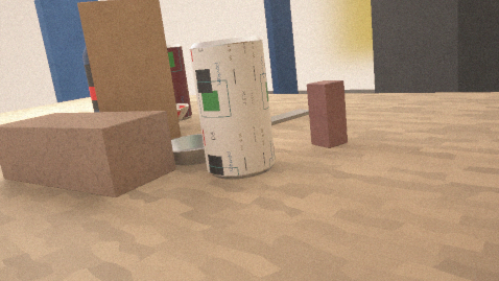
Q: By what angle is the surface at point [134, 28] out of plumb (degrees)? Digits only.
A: 0
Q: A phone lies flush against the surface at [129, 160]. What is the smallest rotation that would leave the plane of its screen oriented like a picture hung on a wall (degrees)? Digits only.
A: 0
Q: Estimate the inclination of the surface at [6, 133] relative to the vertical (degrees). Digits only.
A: 1
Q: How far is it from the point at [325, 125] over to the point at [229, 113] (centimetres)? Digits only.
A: 12.3
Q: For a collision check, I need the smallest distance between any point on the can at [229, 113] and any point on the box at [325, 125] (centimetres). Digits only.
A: 6.4
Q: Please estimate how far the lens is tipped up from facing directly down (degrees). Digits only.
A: 77
